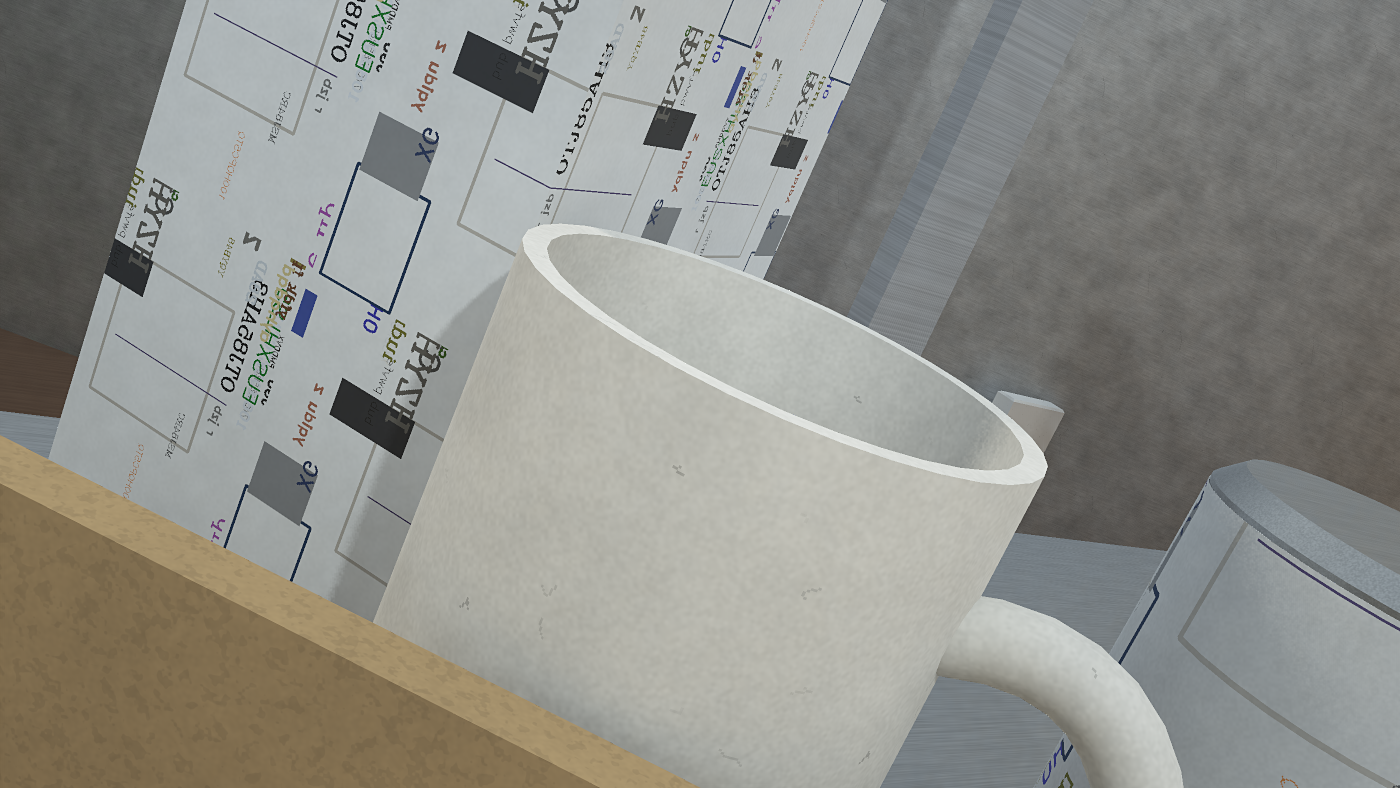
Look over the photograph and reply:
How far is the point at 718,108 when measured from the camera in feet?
0.69

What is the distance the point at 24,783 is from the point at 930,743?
241mm

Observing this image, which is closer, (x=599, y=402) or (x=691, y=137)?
(x=599, y=402)

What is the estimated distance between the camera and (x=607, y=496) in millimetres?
134

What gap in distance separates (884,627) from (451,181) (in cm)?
8.7

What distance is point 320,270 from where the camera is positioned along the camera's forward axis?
0.19 m

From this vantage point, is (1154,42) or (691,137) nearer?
(691,137)

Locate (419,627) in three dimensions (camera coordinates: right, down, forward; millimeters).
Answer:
(-31, 26, 150)

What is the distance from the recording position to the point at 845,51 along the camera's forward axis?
0.814 ft

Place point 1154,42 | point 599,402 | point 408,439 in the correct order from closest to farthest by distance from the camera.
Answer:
point 599,402 < point 408,439 < point 1154,42

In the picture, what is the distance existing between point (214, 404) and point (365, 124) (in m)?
0.05

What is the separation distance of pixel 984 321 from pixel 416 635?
2436 millimetres

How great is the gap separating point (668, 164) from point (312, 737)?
0.11 metres

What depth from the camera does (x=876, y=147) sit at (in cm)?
241.1

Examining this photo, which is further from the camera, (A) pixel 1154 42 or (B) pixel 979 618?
(A) pixel 1154 42

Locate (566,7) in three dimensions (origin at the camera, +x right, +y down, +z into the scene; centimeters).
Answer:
(-1.7, -5.0, 17.4)

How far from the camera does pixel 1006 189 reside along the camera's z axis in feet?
8.01

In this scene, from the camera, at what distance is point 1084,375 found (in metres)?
2.55

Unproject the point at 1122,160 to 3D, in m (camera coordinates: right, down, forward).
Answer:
(0.765, -0.423, 2.432)

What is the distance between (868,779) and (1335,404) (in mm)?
2713

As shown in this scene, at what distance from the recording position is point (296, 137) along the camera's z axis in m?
0.19

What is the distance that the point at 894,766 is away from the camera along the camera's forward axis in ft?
1.05

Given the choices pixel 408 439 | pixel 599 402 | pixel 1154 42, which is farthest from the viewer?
pixel 1154 42
